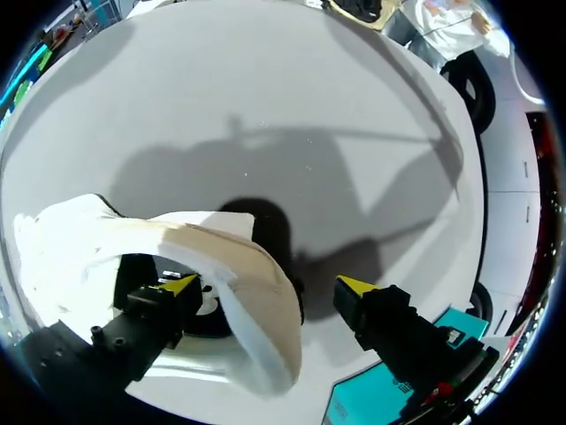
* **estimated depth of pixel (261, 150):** 152 millimetres
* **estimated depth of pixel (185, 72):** 130 millimetres
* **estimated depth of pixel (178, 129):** 134 millimetres
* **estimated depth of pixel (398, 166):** 192 millimetres
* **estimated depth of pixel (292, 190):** 160 millimetres
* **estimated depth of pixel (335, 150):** 169 millimetres
